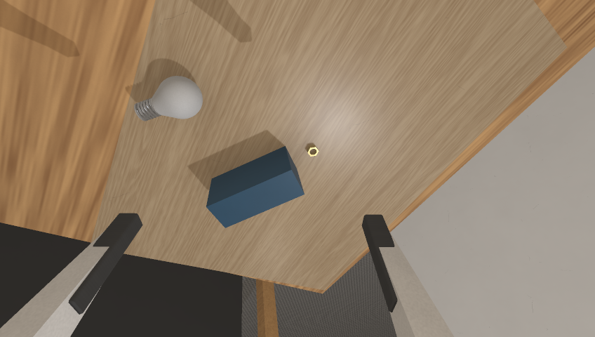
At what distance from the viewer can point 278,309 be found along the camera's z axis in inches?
80.41

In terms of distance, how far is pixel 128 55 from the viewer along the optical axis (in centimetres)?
17.4

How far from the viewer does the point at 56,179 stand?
215mm

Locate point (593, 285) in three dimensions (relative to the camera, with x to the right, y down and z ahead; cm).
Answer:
(46.6, 18.4, 38.9)

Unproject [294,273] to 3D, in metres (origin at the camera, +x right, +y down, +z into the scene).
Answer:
(-0.004, 0.150, 0.352)

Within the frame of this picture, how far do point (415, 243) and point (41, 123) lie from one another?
73.3cm

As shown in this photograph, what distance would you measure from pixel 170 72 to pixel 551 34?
0.322 m

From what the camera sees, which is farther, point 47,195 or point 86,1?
point 47,195

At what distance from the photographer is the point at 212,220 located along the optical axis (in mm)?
271

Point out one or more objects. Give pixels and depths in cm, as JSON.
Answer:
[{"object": "bulb", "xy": [172, 100], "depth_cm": 16.6}, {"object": "block", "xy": [254, 187], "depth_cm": 20.5}, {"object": "nut", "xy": [313, 153], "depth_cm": 24.2}]

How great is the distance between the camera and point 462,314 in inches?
20.20

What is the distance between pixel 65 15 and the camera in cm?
15.6

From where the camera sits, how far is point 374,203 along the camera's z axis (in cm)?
29.9

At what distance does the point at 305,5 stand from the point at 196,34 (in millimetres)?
79

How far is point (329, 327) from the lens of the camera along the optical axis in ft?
7.865

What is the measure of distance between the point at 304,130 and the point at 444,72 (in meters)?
0.135

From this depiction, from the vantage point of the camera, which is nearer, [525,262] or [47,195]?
[47,195]

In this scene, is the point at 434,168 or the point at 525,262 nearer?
the point at 434,168
